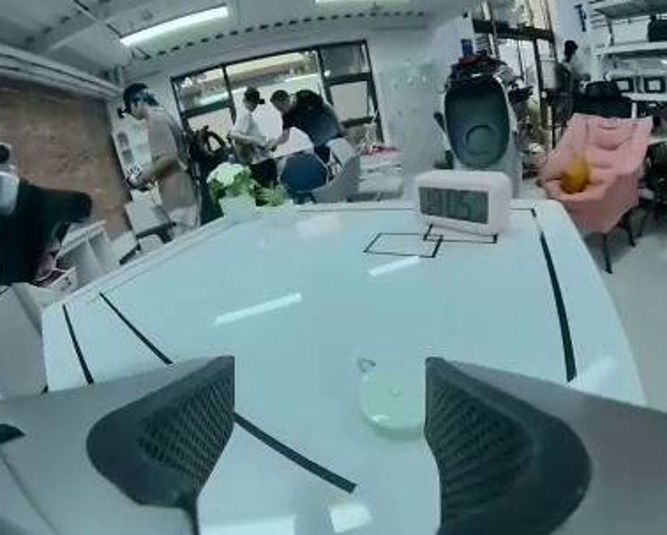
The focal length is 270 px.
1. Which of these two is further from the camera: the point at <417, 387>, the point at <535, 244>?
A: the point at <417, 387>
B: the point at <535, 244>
B
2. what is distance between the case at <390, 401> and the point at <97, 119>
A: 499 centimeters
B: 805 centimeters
A
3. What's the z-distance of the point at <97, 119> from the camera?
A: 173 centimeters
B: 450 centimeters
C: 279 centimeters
C
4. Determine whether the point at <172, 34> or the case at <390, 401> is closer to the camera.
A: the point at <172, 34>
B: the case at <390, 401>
B
